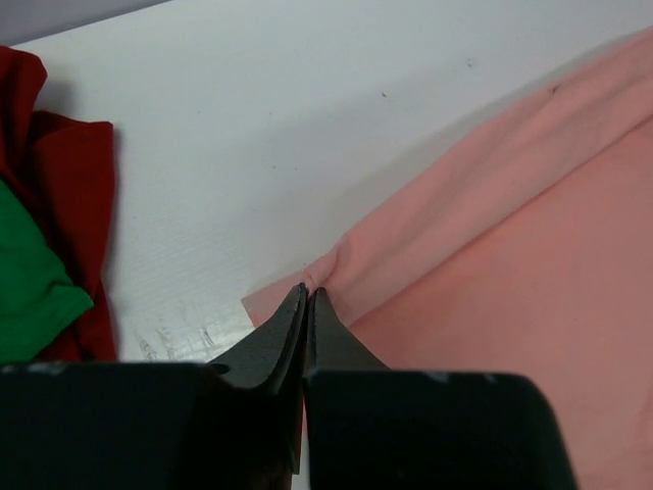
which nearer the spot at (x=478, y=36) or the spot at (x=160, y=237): the spot at (x=160, y=237)
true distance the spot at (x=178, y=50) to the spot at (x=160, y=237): 16 centimeters
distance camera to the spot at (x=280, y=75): 32 centimeters
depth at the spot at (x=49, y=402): 3 centimeters
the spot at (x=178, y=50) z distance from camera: 32 centimeters
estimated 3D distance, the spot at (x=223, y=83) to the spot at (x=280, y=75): 4 centimeters
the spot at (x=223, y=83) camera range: 31 centimeters
